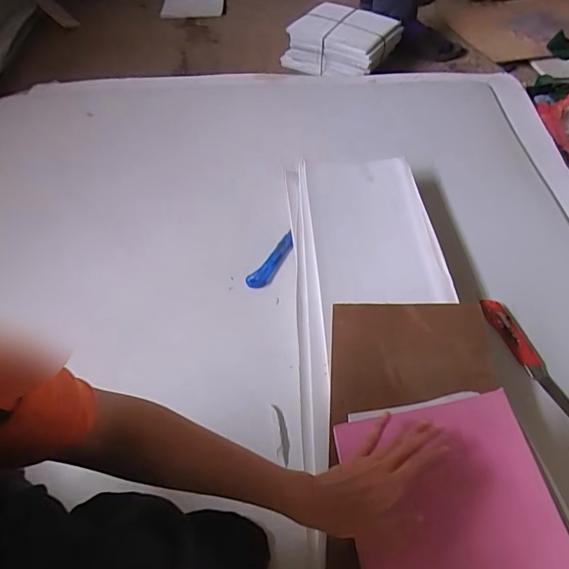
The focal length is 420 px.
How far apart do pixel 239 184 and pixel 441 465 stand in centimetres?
97.9

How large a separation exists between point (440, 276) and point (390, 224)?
5.58 inches

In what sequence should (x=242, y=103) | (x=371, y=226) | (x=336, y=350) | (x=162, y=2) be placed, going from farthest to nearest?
(x=162, y=2) > (x=242, y=103) > (x=371, y=226) > (x=336, y=350)

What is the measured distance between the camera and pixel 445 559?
1.320ft

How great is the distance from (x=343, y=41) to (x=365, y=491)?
1.196 metres

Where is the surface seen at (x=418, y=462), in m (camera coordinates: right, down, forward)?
(0.142, 0.184, 0.431)

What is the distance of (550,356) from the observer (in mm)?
722

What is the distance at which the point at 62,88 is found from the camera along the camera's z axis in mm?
1274

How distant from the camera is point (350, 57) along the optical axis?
3.961ft

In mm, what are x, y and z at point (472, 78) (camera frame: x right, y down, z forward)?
(526, -572, 1103)

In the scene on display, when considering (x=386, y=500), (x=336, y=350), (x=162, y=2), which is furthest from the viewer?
(x=162, y=2)

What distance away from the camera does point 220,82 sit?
3.874 feet

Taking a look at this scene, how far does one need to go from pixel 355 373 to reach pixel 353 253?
27.4 centimetres

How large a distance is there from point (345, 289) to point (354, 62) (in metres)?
0.802

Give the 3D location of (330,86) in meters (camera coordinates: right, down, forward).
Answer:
(0.132, -0.539, 1.123)

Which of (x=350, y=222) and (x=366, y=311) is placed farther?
(x=350, y=222)

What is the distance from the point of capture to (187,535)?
21.95 inches

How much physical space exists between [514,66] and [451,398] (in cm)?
120.8

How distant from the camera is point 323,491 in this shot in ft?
1.363

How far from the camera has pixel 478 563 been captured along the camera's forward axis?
401 mm

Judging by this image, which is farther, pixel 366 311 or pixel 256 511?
pixel 366 311

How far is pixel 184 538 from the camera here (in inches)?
21.91

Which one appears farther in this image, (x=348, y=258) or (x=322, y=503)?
(x=348, y=258)
